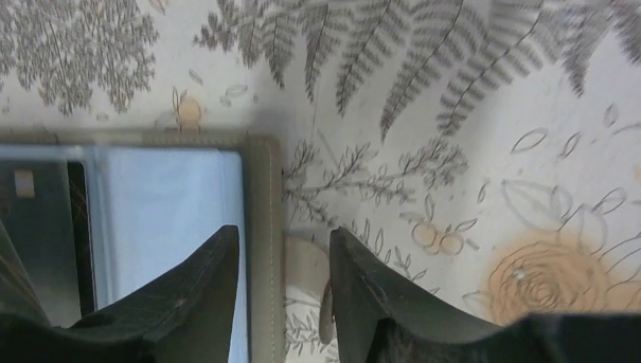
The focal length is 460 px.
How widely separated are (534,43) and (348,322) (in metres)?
0.12

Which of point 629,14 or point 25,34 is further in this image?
point 25,34

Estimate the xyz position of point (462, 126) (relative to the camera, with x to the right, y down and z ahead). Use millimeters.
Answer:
(50, -20, 168)

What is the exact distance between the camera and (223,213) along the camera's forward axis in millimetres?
178

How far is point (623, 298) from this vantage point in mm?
170

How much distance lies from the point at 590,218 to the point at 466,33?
0.08 m

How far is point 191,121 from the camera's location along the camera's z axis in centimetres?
18.4

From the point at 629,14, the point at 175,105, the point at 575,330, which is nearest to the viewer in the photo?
the point at 575,330

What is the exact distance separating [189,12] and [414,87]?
9.2 centimetres

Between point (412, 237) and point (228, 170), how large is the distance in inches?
2.96

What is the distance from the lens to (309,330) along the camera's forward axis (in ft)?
0.63

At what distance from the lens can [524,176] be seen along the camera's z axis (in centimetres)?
16.8

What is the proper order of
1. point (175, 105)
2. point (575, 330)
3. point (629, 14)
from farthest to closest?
point (175, 105), point (629, 14), point (575, 330)

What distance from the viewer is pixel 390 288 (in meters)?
0.09

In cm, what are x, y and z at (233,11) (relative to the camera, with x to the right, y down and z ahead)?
(-3.4, -6.5, 17.3)

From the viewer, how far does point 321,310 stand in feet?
0.62

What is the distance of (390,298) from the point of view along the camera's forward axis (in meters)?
0.09

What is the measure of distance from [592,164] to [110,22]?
7.49 inches

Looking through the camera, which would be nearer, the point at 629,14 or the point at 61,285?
the point at 629,14

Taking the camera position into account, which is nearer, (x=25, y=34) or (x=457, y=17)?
(x=457, y=17)

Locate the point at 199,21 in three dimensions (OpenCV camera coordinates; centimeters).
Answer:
(-4.8, -6.3, 17.6)

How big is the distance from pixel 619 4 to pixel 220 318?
0.16 m

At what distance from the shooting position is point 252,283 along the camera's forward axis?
19.2 centimetres
